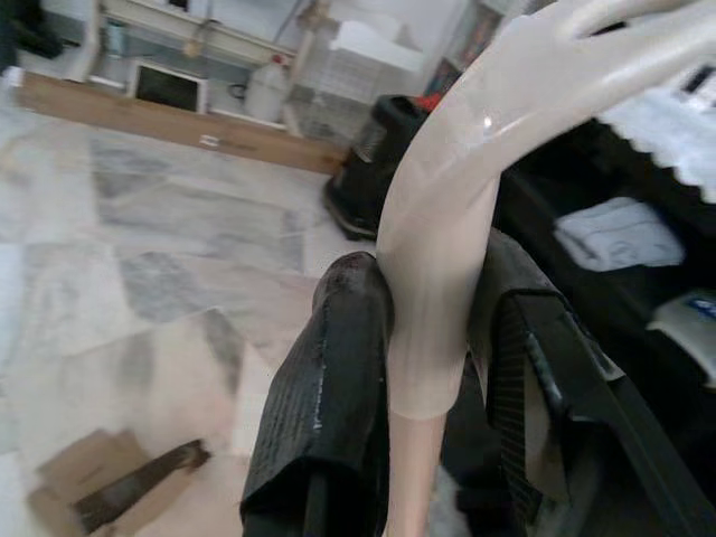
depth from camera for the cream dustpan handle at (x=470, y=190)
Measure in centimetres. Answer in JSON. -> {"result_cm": 7.4}
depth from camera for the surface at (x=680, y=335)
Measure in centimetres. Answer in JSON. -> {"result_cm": 81.4}
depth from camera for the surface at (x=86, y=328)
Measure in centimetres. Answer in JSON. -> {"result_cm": 92.1}
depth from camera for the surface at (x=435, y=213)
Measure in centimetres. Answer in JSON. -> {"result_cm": 7.6}
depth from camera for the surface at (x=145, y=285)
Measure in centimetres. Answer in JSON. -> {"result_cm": 105.1}
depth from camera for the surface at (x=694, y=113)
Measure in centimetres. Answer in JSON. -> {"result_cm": 86.5}
